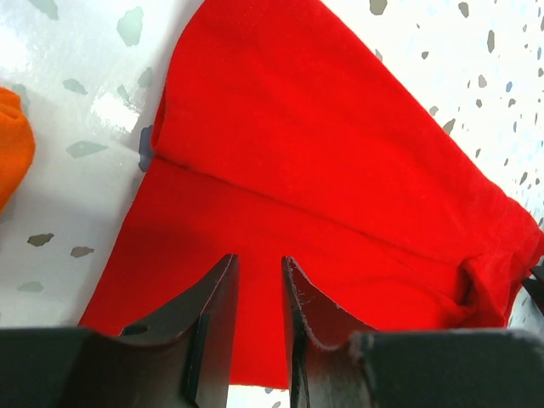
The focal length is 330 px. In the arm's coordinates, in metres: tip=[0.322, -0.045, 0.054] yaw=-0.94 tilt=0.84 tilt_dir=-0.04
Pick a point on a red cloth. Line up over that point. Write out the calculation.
Red cloth: at (297, 152)
Spot straight below the gripper: (216, 236)
Gap right in the picture ≈ 0.055 m
Gap up in the picture ≈ 0.044 m
Picture right, in the arm's axes = (cos(yaw), sin(yaw)) = (cos(-0.94), sin(-0.94)) = (0.590, -0.808)
Picture up, in the arm's axes = (-sin(yaw), cos(yaw)) = (0.808, 0.590)
Move = gap right · picture right + gap up · picture up = 0.055 · (0.590, -0.808) + 0.044 · (0.808, 0.590) = (0.068, -0.018) m
Target = tip + move = (0.322, -0.045) + (0.068, -0.018) = (0.390, -0.063) m
Distance to move = √(0.068² + (-0.018)²) = 0.070 m
Lined up to begin with (within 0.02 m)? 0.070 ≥ 0.02, so no
